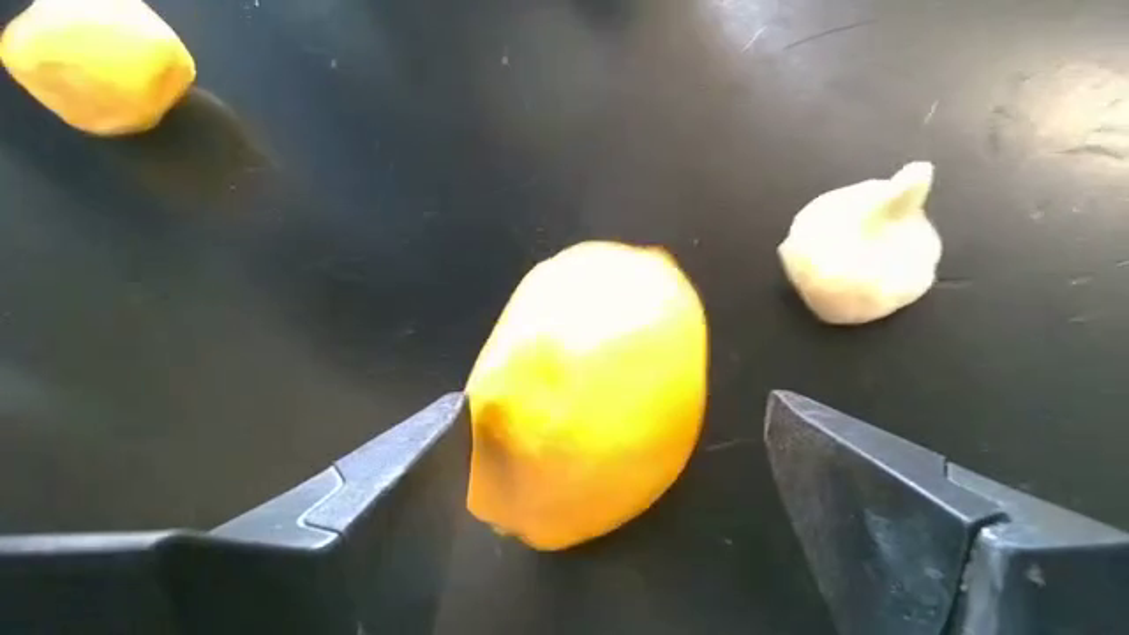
After releasing the garlic bulb, which way in the camera image should the wrist move to get to the yellow lemon, right or left?
(a) left
(b) right
Answer: (a) left
Would you be wrong to say the garlic bulb is in neither the centre nor the left of the picture?
(a) no
(b) yes
Answer: (a) no
Sorting the yellow lemon and the garlic bulb by pixel row counted from the top, largest first, which ends up first in the list: the yellow lemon or the garlic bulb?
(a) the garlic bulb
(b) the yellow lemon
Answer: (b) the yellow lemon
